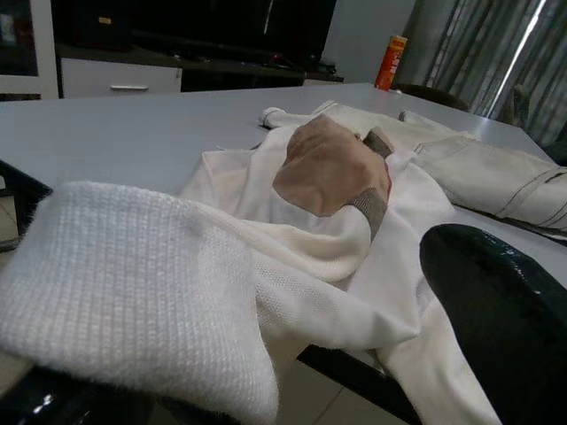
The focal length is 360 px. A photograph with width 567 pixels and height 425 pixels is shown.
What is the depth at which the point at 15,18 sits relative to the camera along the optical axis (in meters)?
1.066

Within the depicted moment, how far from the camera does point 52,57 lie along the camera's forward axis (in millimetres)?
1168

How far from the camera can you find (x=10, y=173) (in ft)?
0.852

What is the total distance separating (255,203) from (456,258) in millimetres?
153

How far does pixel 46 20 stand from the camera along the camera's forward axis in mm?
1114

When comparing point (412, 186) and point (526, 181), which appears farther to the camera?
point (526, 181)

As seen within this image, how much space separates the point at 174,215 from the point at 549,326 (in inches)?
2.67

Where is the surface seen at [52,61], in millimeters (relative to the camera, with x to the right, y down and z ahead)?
(-758, -484, 1171)

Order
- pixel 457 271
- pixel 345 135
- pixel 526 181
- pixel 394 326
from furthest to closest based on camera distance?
pixel 526 181
pixel 345 135
pixel 394 326
pixel 457 271

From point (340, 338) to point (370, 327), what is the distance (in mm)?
16

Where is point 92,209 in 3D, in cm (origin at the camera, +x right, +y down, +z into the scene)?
(-3.1, 0.0, 5.8)

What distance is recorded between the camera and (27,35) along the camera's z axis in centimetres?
110.2

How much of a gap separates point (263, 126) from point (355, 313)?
0.391 m

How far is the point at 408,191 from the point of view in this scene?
26.6 centimetres

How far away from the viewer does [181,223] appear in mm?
61

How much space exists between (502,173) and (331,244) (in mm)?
329

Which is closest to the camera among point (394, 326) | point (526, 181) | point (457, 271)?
point (457, 271)

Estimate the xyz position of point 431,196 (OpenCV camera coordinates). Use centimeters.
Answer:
(11.2, -0.9, 27.0)

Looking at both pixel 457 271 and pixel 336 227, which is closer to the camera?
pixel 457 271

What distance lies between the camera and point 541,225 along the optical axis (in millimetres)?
384

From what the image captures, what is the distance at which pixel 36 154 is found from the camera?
11.36 inches

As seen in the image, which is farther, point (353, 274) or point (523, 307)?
point (353, 274)

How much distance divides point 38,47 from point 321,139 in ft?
4.243
